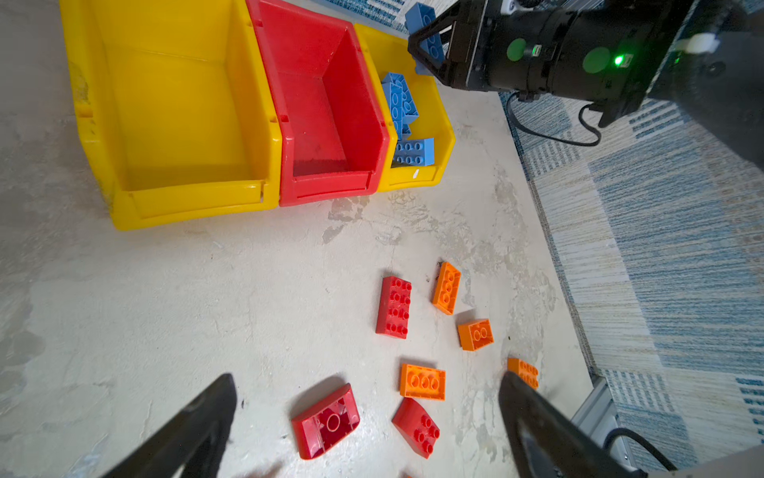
The up/down move of the end effector in its own frame that lines it up with the blue brick at pixel x=415, y=151 is 1.8 cm up.
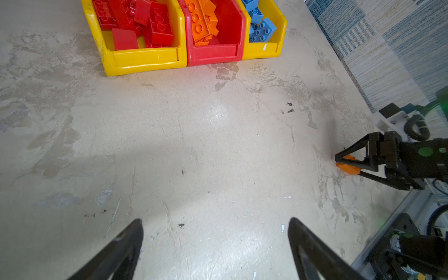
The up/down move of the end effector in its own frame that lines it up with the blue lego at pixel x=266, y=28 is 12.8 cm up.
